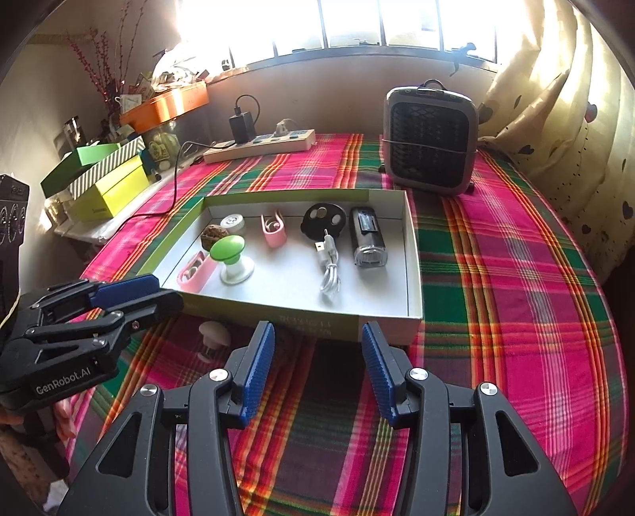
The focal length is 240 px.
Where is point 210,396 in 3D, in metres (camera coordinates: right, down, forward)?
(-0.033, 0.041, 0.065)

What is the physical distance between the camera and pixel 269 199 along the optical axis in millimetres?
261

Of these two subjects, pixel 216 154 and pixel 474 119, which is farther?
pixel 216 154

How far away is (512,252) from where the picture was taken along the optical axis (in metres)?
0.20

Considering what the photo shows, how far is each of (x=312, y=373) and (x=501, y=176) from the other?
0.43 metres

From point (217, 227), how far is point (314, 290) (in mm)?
120

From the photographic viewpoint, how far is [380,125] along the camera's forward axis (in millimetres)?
507

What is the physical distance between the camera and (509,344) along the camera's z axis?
0.13 meters

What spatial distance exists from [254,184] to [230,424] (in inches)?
13.58

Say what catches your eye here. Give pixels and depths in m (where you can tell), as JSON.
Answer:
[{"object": "black torch", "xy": [367, 238], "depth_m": 0.198}, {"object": "white cable", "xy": [330, 270]}, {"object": "green-topped knob", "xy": [228, 250], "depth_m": 0.197}, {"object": "shallow green-rimmed box", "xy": [413, 254], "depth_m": 0.171}, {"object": "grey fan heater", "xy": [431, 147], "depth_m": 0.235}, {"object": "white knob", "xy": [214, 335], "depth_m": 0.155}]

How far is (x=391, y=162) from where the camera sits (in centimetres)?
27.5

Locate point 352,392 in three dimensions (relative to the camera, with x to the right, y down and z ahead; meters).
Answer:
(0.023, 0.079, 0.137)

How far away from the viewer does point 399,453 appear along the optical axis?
10.5 centimetres

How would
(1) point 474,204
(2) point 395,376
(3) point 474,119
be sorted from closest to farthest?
(2) point 395,376 → (3) point 474,119 → (1) point 474,204

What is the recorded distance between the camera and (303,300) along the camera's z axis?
0.628 ft

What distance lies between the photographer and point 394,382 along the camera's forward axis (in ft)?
0.24

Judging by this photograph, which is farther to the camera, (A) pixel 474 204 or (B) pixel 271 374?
(A) pixel 474 204

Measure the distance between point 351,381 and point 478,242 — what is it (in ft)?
0.62
